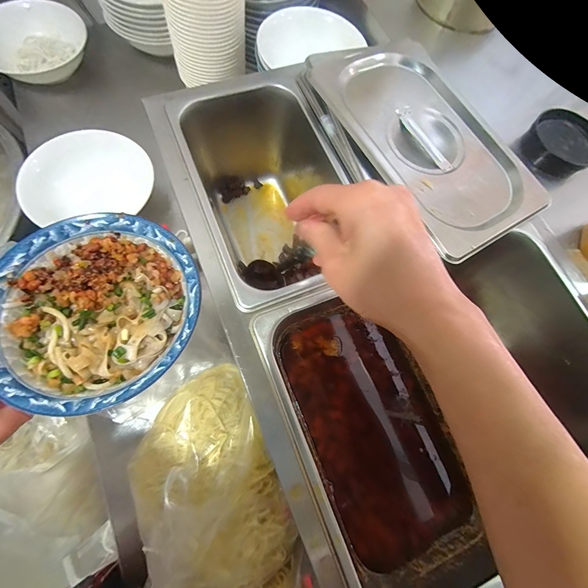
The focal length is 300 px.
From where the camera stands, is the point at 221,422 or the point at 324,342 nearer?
the point at 324,342

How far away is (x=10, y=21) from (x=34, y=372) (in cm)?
76.0

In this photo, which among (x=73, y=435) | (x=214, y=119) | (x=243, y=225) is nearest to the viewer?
(x=214, y=119)

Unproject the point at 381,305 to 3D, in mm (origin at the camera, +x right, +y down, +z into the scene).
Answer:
(46, 6, 154)

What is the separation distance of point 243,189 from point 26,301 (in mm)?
307

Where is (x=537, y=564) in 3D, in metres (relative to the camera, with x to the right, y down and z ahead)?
(0.101, 0.112, 0.122)

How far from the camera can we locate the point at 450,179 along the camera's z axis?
0.312m

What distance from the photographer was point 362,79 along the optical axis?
0.332 m

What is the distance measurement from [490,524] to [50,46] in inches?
38.54

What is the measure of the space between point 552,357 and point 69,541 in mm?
788

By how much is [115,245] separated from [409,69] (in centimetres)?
36.9

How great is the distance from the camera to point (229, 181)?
1.500 ft

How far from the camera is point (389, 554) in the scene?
25.8 centimetres

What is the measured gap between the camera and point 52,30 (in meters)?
0.599

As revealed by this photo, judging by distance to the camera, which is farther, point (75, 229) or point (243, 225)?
point (243, 225)

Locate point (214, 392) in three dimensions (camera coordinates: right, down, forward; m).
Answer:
(-0.107, 0.133, 0.402)

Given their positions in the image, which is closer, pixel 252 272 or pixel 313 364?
pixel 313 364

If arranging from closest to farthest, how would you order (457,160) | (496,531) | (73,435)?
(496,531), (457,160), (73,435)

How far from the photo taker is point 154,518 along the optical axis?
351mm

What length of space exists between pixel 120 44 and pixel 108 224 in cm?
64.7

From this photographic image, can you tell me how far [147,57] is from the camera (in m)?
0.633

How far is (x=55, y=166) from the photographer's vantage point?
50.4cm

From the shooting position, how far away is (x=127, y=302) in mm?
272
